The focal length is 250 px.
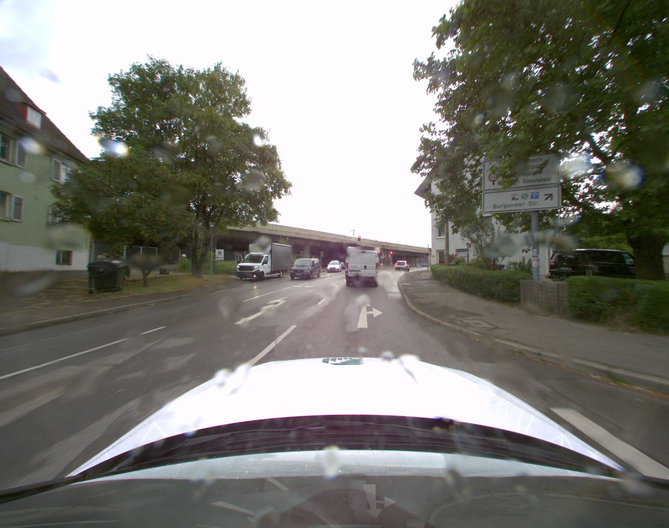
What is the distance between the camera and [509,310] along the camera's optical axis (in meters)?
7.49

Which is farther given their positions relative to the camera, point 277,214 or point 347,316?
point 277,214

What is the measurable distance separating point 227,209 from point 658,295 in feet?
69.2

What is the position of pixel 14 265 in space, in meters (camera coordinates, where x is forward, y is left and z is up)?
(13.10, 16.97, -0.18)

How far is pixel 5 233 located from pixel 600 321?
79.0ft

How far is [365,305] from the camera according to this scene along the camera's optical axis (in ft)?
29.9

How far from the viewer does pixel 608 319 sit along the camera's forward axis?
5.50m

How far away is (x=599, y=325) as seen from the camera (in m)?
5.59

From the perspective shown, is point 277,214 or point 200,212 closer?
point 200,212

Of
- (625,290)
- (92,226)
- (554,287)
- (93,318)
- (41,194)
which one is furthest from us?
(41,194)

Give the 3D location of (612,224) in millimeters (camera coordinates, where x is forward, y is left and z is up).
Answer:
(7810, -8540, 1157)

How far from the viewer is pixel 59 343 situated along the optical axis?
4991 millimetres

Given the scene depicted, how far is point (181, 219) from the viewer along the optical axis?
38.8 feet

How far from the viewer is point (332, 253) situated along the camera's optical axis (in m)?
76.5

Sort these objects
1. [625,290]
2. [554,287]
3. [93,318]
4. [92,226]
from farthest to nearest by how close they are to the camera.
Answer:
1. [92,226]
2. [93,318]
3. [554,287]
4. [625,290]

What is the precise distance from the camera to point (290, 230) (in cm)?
4540

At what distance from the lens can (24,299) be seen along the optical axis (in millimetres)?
8862

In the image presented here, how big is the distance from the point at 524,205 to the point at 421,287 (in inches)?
266

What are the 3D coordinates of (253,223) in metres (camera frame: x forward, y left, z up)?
(21.30, 7.31, 3.30)

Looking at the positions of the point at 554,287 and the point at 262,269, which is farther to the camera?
the point at 262,269

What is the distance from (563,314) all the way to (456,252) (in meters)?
18.2

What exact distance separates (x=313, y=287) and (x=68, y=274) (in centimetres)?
1461

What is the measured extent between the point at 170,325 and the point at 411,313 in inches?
261
